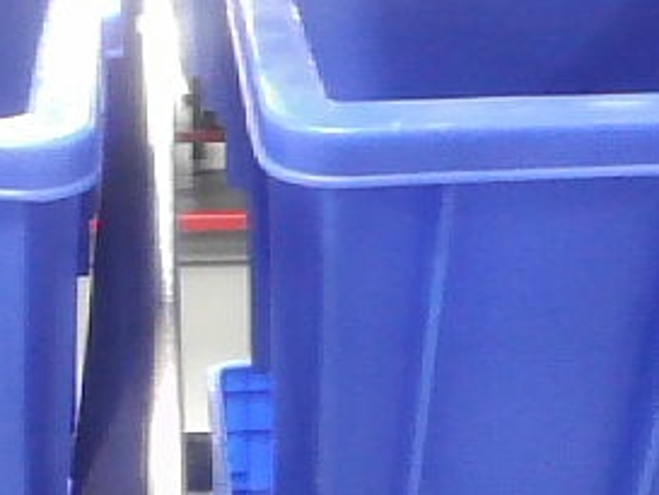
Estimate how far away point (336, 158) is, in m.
0.277
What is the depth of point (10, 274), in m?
0.308
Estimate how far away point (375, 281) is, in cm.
31.2
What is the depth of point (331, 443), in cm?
34.0
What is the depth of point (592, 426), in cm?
34.2
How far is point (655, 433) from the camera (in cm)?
33.7
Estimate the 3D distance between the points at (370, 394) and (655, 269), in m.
0.082
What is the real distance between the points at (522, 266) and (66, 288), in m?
0.127
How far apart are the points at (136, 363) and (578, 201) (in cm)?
21.4
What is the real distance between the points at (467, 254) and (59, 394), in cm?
13.0
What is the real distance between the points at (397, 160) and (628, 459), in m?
0.126
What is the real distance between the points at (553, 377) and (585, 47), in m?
0.476
